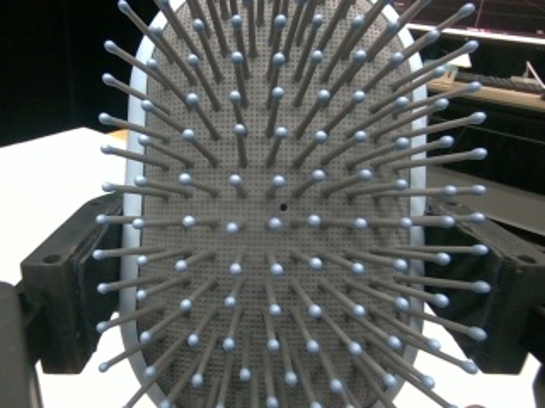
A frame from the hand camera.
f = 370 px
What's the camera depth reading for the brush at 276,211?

Roughly 0.082 m from the viewpoint.

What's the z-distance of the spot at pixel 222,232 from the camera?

Roughly 0.081 m.

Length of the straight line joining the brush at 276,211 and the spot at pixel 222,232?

Around 0.013 m.

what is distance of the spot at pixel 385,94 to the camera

0.086 m from the camera.

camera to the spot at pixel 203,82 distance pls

Its depth is about 0.078 m.

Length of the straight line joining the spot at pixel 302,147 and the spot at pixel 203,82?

Around 0.026 m.

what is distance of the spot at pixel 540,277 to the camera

Roughly 0.070 m.

